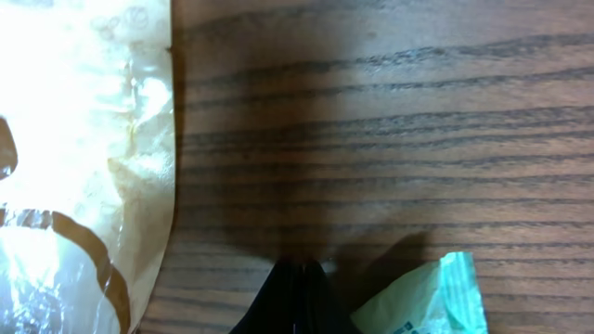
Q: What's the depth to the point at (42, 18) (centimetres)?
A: Around 7.1 cm
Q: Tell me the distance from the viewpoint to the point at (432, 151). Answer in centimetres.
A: Around 9.0 cm
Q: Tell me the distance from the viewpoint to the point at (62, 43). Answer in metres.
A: Around 0.072 m
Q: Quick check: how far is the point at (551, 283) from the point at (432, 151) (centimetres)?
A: Around 6.3 cm
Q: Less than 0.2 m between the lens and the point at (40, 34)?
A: Yes
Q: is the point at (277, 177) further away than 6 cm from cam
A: Yes
